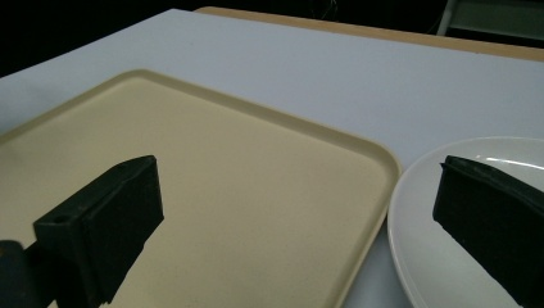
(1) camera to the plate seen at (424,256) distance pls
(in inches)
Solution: 6 inches.
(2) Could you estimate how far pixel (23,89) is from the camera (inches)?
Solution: 16 inches.
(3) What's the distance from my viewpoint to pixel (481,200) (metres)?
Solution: 0.07 metres.
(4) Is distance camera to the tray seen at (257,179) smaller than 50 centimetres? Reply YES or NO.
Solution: YES.
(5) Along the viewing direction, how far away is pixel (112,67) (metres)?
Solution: 0.43 metres.
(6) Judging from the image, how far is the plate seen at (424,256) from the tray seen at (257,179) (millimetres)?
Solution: 130 millimetres.
